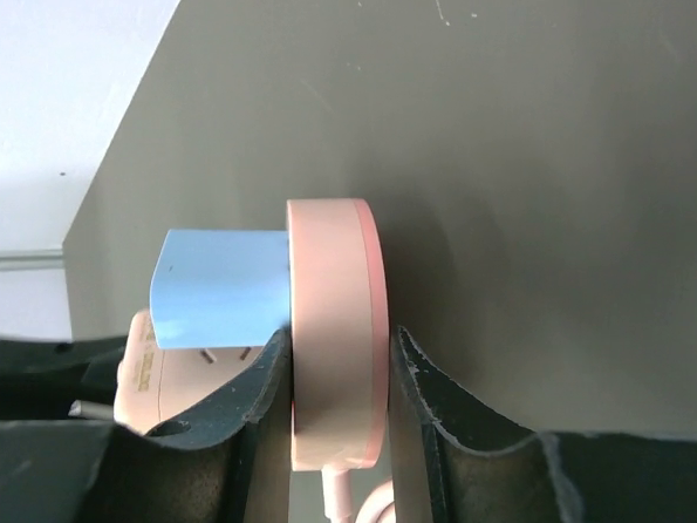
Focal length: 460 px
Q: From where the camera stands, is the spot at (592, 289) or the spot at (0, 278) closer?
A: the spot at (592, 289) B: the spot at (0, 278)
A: A
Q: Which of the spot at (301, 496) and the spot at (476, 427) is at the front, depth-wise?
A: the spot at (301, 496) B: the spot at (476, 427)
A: B
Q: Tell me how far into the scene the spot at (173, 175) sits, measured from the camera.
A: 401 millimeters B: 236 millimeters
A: A
